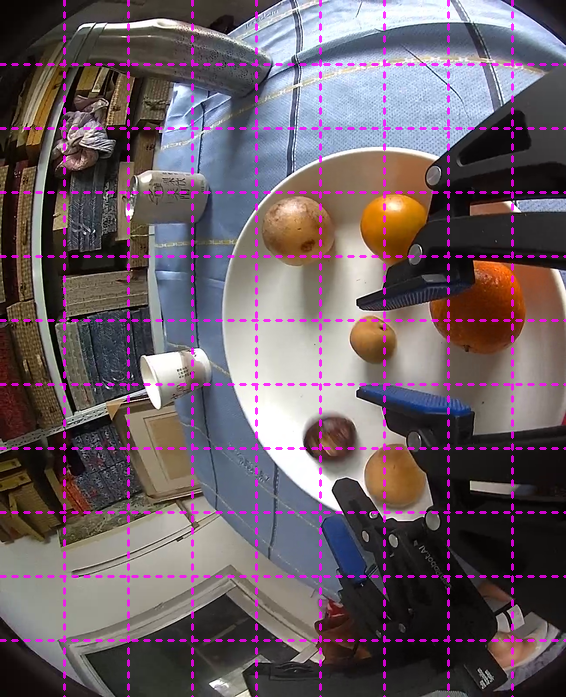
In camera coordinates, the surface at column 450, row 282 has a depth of 2.5 inches.
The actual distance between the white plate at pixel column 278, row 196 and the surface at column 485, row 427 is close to 7.8 inches.
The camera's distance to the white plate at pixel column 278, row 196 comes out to 6.3 inches.
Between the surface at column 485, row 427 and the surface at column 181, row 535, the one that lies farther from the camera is the surface at column 181, row 535.
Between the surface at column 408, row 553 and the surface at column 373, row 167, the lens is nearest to the surface at column 408, row 553.
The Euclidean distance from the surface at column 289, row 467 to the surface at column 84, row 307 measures 43.0 inches.
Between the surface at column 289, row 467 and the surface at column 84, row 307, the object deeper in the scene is the surface at column 84, row 307.
